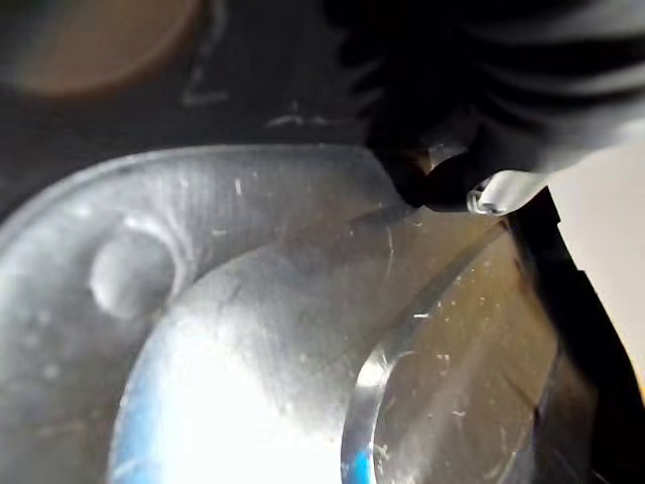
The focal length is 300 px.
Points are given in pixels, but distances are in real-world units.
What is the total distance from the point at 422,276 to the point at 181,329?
0.085 m

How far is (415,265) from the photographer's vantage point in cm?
11.9

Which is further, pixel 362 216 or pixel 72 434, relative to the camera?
pixel 362 216

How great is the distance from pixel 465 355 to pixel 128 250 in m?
0.123

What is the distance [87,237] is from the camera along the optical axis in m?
0.067

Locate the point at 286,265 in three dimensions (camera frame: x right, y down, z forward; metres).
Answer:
(-0.014, 0.005, 0.092)

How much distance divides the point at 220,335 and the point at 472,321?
4.00 inches

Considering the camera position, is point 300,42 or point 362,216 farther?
point 362,216

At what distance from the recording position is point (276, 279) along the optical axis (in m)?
0.089

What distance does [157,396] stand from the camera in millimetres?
67

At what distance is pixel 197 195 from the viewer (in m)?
0.080

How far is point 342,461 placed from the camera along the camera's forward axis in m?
0.086

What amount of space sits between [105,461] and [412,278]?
9.9 cm

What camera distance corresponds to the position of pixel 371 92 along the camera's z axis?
89mm

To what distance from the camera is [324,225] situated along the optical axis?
3.99 inches

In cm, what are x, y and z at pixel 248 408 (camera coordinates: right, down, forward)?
(-2.1, 3.9, 7.6)

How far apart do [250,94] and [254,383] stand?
74 mm

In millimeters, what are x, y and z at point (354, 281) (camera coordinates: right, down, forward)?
(8, 11, 103)

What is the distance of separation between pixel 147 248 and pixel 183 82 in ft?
0.125

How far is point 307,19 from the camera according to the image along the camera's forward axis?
0.072 meters

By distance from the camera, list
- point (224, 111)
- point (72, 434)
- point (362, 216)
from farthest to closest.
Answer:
1. point (362, 216)
2. point (224, 111)
3. point (72, 434)

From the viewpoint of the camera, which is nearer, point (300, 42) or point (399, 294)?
point (300, 42)

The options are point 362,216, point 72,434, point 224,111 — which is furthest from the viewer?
point 362,216
